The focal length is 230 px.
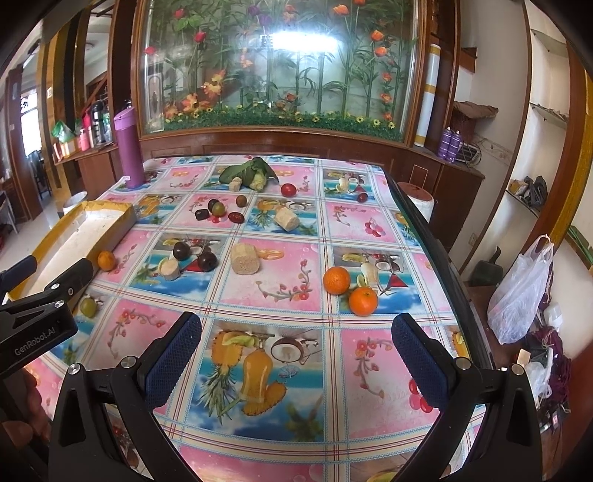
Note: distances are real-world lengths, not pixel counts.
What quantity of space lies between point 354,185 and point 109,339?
1.893 feet

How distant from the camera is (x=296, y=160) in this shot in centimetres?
59.7

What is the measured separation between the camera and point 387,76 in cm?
102.3

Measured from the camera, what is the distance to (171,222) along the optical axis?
1.247ft

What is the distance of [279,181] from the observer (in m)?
0.535

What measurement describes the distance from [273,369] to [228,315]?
0.272 ft

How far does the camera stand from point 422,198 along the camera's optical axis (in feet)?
3.637

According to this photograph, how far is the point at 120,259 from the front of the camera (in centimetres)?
29.6

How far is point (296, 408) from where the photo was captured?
170 mm

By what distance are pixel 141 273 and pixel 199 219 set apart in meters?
0.151

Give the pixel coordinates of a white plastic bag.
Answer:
(519, 296)

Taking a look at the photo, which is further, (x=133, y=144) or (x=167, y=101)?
(x=167, y=101)

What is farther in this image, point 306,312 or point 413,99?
point 413,99

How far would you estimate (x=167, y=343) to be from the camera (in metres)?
0.074

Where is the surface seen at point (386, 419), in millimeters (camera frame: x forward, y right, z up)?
(157, 87, -163)

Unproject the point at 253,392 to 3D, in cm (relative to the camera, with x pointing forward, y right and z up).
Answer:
(17.9, -3.9, -13.6)

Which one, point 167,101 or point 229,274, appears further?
point 167,101

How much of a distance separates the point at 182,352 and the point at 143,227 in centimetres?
37.6
